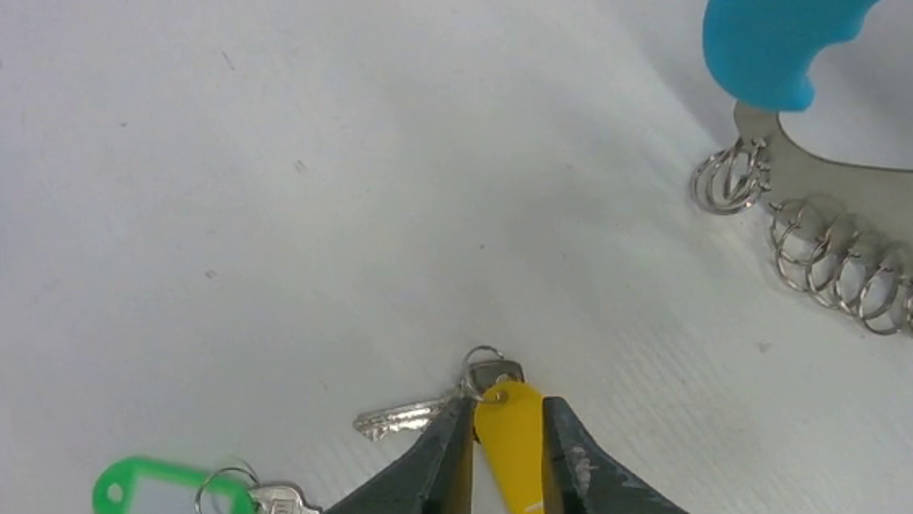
If a sideways scanning beam hits the key at (282, 505) after the green tag at (144, 491), is it travelling toward the left or right? right
Which side of the frame, left or right, would you cut away to lose the key at (282, 505) while keeping the green tag at (144, 491)? right
